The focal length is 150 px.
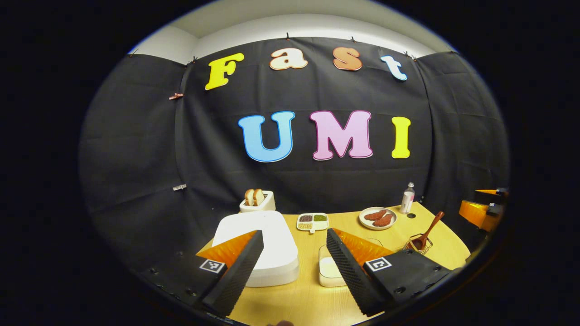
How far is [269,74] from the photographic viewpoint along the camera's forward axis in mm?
712

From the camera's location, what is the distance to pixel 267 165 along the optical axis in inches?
32.36

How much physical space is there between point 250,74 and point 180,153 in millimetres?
741

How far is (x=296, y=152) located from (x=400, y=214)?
72.1 centimetres

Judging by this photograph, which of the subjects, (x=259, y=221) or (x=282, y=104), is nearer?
(x=259, y=221)

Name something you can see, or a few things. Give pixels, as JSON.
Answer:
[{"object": "desk", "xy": [308, 299]}, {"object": "closed rice cooker", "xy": [275, 249]}]

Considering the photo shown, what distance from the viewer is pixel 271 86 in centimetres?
73.1

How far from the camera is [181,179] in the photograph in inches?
30.83

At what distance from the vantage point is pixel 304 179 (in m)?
0.809

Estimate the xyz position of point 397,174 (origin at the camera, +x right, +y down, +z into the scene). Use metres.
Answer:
(0.651, 0.057, 0.711)

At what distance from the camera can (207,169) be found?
84.3cm

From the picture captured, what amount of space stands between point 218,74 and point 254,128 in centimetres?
55.4

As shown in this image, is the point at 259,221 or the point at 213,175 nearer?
the point at 259,221

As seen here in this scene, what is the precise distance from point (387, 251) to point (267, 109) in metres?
0.846

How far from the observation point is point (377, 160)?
72.1 centimetres

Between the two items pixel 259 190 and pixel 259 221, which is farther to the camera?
pixel 259 190

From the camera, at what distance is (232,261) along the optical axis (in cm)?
7.7

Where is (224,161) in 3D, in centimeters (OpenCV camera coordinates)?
(-40.1, -2.8, 82.2)
